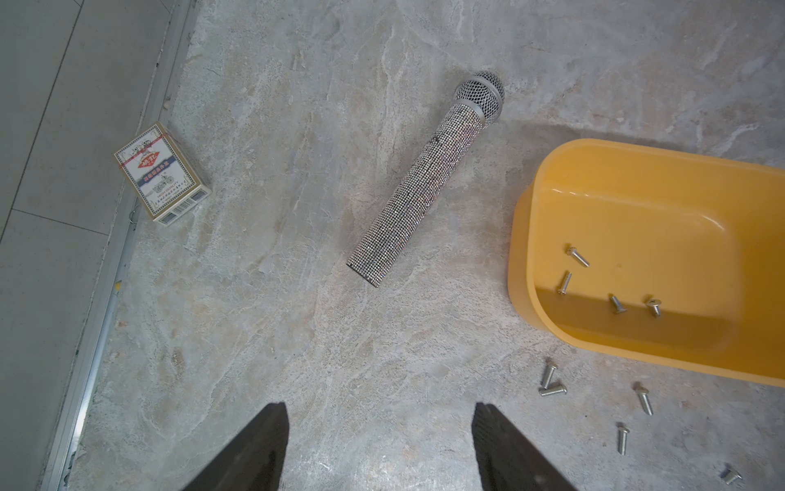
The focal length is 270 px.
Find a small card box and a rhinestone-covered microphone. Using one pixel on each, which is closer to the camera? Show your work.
Small card box: pixel (162, 172), depth ≈ 28.1 cm
Rhinestone-covered microphone: pixel (421, 183), depth ≈ 25.2 cm
Depths: 25.2 < 28.1
Answer: rhinestone-covered microphone
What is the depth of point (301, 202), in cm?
29.3
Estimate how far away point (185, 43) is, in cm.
32.8
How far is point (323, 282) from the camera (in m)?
0.280
